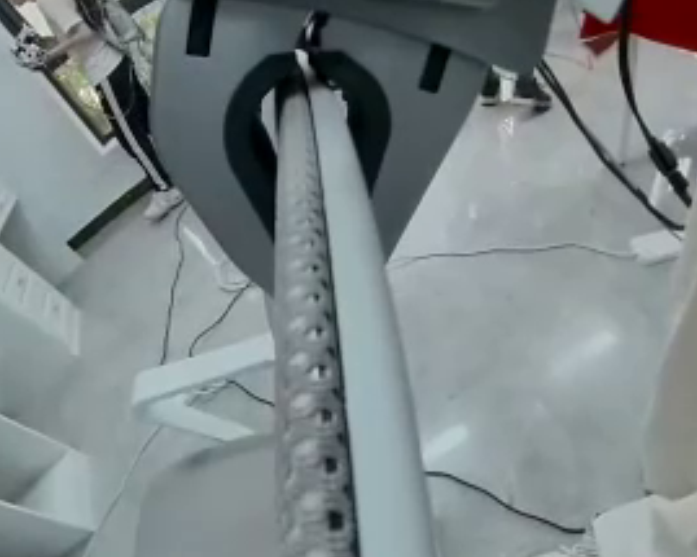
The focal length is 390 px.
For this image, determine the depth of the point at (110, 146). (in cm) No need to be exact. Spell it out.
Two hundred forty-two centimetres.

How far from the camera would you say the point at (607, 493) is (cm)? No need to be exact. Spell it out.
Sixty-six centimetres.

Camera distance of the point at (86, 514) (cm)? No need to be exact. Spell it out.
One hundred two centimetres.

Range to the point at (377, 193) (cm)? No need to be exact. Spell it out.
Thirteen centimetres.

